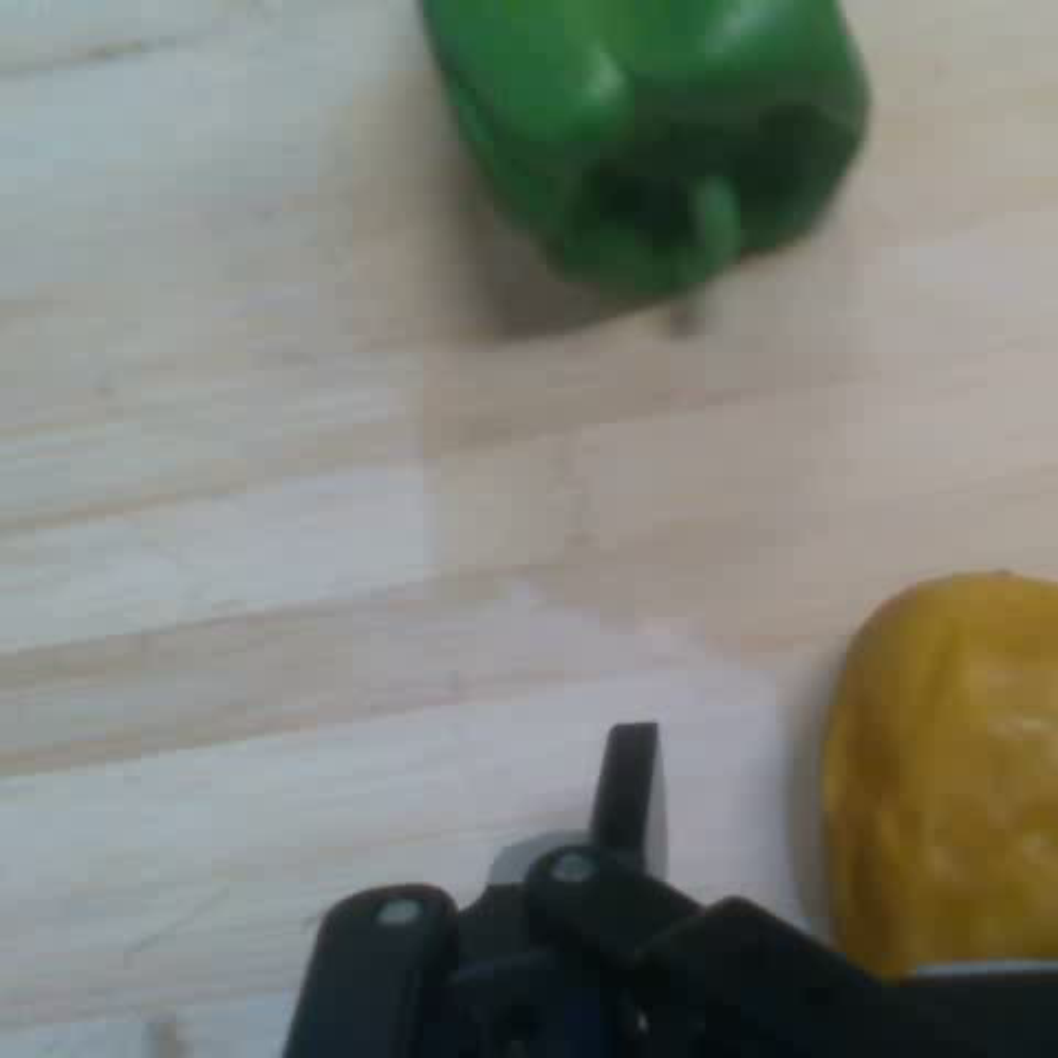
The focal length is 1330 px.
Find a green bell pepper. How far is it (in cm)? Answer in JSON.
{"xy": [644, 122], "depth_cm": 20.5}
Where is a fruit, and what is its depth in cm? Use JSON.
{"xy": [1015, 748], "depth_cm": 19.7}
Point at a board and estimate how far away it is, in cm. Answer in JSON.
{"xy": [265, 552], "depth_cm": 25.9}
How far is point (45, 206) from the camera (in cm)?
27.3
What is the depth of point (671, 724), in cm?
24.6
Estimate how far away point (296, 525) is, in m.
0.259
